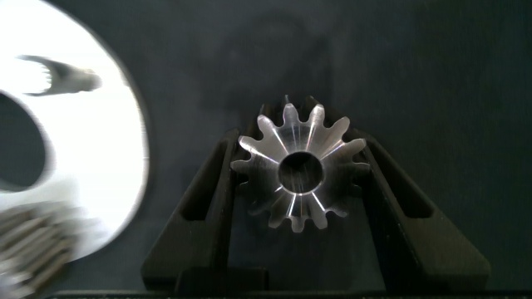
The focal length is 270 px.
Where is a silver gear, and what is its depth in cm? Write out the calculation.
Position in the image: (300, 169)
Edge pixels: (269, 225), (324, 114)
Apparent size = sqrt((324 - 269)**2 + (225 - 114)**2) = 124 px
Real size ~ 4.4 cm
Distance from the camera = focal length * real size / apparent size = 270 * 4.4 / 124 = 9.6 cm
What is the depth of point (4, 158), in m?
0.13
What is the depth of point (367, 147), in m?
0.10
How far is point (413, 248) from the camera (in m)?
0.07
